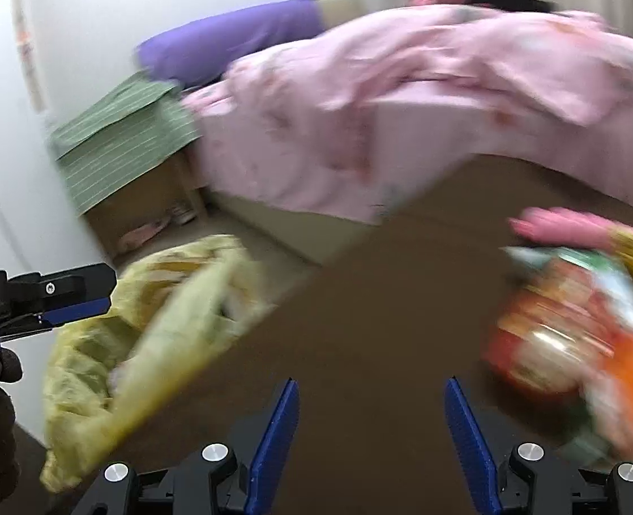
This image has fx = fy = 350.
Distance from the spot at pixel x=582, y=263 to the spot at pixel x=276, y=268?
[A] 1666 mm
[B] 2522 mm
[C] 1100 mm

C

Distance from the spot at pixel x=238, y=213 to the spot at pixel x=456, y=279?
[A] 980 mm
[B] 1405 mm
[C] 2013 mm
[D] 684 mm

B

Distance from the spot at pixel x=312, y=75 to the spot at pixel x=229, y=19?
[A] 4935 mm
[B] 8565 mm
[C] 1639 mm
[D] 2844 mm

C

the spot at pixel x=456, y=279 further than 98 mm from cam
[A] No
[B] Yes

B

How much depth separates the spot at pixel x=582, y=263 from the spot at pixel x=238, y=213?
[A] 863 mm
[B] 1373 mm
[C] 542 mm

B

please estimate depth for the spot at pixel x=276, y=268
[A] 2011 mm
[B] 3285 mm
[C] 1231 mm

C

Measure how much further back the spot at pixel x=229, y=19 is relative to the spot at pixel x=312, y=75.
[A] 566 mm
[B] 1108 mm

B

